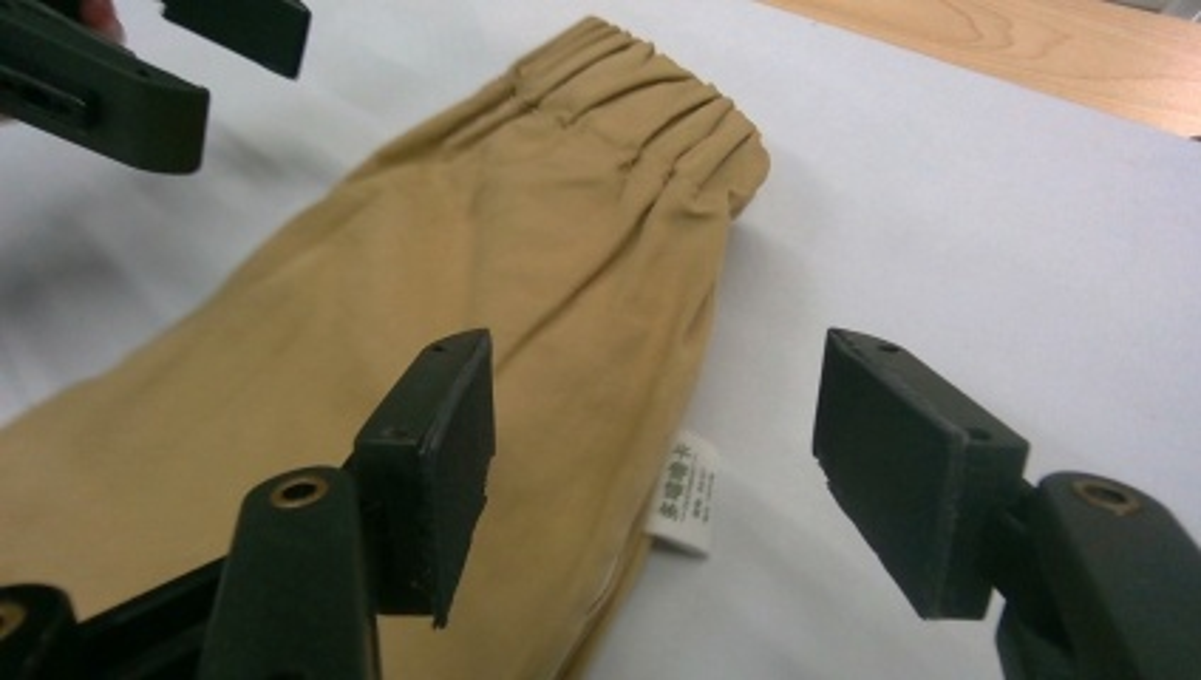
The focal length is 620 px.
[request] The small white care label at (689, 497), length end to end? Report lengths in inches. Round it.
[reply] 1 in.
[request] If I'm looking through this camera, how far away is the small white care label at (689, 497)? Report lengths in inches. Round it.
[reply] 6 in.
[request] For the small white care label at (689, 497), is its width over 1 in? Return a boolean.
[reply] False
